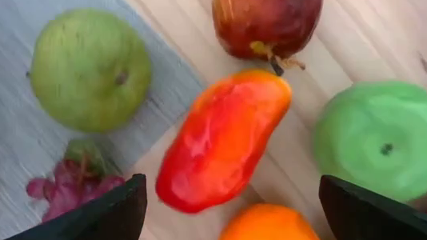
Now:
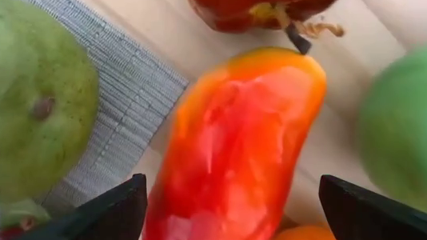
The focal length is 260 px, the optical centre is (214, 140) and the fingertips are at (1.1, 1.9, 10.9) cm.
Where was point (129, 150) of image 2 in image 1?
[159, 126]
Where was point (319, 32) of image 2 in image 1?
[290, 65]
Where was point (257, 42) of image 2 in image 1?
[253, 65]
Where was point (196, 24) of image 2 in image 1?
[218, 50]
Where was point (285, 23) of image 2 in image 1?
[269, 56]
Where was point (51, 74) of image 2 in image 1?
[131, 61]
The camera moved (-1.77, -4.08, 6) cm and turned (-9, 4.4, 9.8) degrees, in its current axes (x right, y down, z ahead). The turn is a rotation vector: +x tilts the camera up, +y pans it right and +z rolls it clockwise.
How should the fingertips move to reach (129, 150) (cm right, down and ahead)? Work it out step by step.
Match in image 1: (159, 126)
Lens distortion: small
Without the rotation = (159, 126) rotated by (9, -4.4, -9.8) degrees = (131, 96)
Disparity in y = 96 − 150 = -54 px
Pixels from centre = 96 − 140 = -44 px
Depth = (focal length × move down − pixels from centre × move ahead) ÷ disparity = (260 × (-4.08) − (-44) × 6) ÷ (-54) = (-1060.8 − (-264)) ÷ (-54) = -796.8 ÷ (-54) = 14.8 cm
Right of the camera = (x − centre x) × depth ÷ focal length = (129 − 214) × 14.8 ÷ 260 = -4.8 cm
Down from the camera = (y − centre y) × depth ÷ focal length = (150 − 140) × 14.8 ÷ 260 = 0.6 cm
Offset = (right, down, depth) − fingertips = (-4.8, 0.6, 14.8) − (1.1, 1.9, 10.9) = (-5.9, -1.3, 3.9) cm
Is that point where the fingertips would close? no
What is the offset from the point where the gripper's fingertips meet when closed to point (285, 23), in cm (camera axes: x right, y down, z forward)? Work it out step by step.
Match in image 1: (269, 56)
Lens distortion: small
Without the rotation = (269, 56) rotated by (9, -4.4, -9.8) degrees = (232, 2)
Disparity in x = 232 − 285 = -53 px
Pixels from centre = 232 − 214 = 18 px
Depth = (focal length × move right − pixels from centre × move ahead) ÷ disparity = (260 × (-1.77) − 18 × 6) ÷ (-53) = (-460.2 − 108) ÷ (-53) = -568.2 ÷ (-53) = 10.7 cm
Right of the camera = (x − centre x) × depth ÷ focal length = (285 − 214) × 10.7 ÷ 260 = 2.9 cm
Down from the camera = (y − centre y) × depth ÷ focal length = (23 − 140) × 10.7 ÷ 260 = -4.8 cm
Offset = (right, down, depth) − fingertips = (2.9, -4.8, 10.7) − (1.1, 1.9, 10.9) = (1.8, -6.7, -0.2) cm
Is that point where the fingertips would close? no
